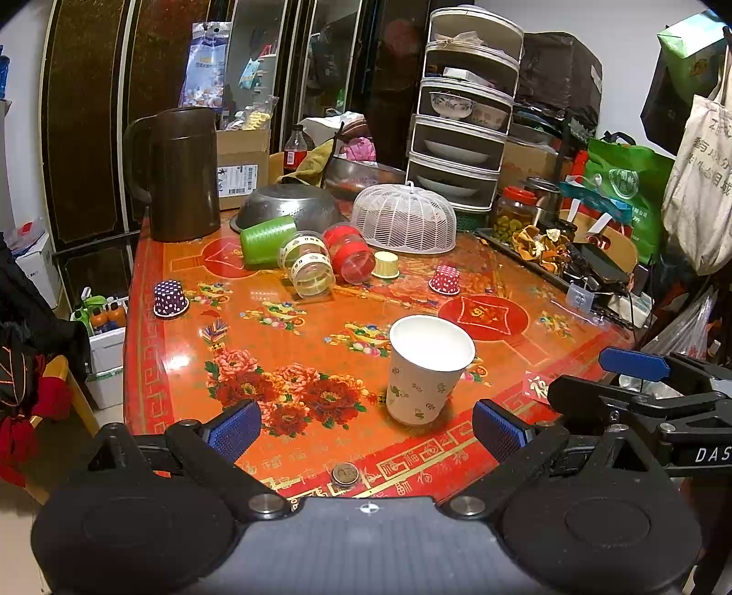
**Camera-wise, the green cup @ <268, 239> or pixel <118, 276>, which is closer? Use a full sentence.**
Looking at the green cup @ <268, 239> and pixel <118, 276>, what sits nearer the lens is the green cup @ <268, 239>.

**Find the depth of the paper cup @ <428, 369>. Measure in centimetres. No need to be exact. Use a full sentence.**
The range from the camera to the paper cup @ <428, 369> is 25 centimetres.

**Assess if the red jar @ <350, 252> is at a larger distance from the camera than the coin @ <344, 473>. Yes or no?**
yes

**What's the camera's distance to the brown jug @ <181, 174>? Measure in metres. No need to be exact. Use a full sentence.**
In this image, the depth of the brown jug @ <181, 174> is roughly 0.52 metres.

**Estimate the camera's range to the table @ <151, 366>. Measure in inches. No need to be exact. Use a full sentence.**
In camera coordinates, the table @ <151, 366> has a depth of 12 inches.

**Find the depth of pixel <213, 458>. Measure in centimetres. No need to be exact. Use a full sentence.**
Looking through the camera, pixel <213, 458> is about 7 centimetres away.

